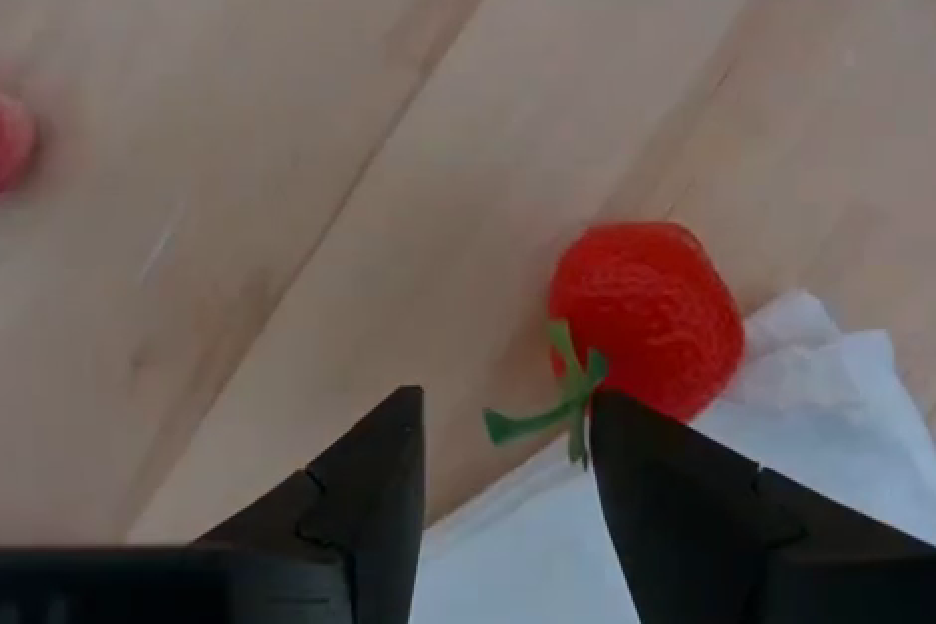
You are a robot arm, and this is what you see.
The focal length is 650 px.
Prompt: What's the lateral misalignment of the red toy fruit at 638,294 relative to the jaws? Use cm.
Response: 2.4 right

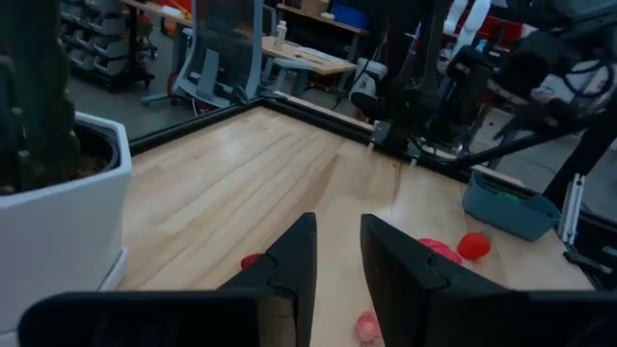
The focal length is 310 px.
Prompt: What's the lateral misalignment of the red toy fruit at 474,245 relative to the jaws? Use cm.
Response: 23.2 right

